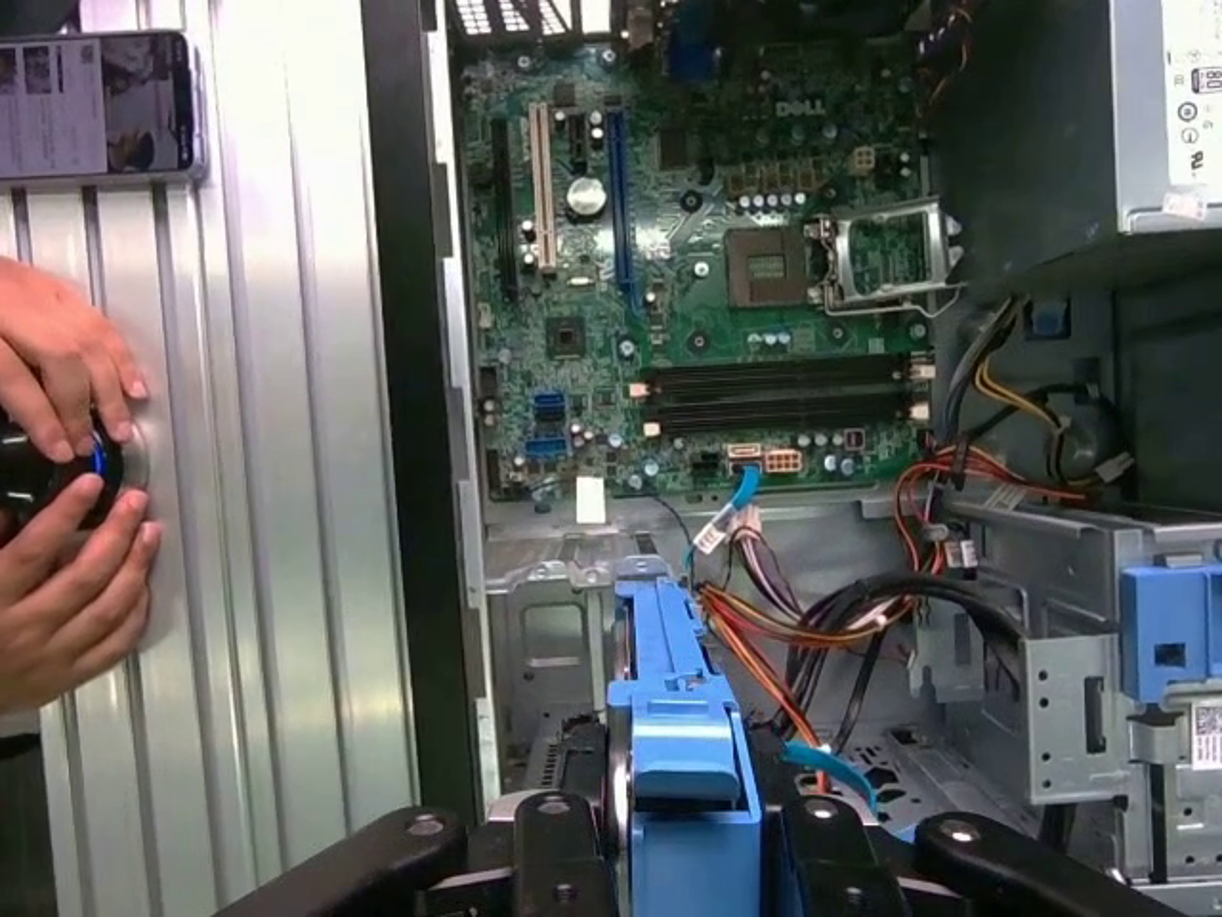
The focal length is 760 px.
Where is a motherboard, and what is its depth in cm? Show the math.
Location: (726, 251)
Opposite edges: (688, 60), (707, 491)
Apparent size = √((707 − 688)² + (491 − 60)²) = 431 px
Physical size ≈ 22.9 cm
Depth = focal length × physical size ÷ apparent size = 760 × 22.9 ÷ 431 = 40.4 cm
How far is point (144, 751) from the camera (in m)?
0.43
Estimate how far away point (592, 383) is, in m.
0.41
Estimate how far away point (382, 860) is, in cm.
9.6
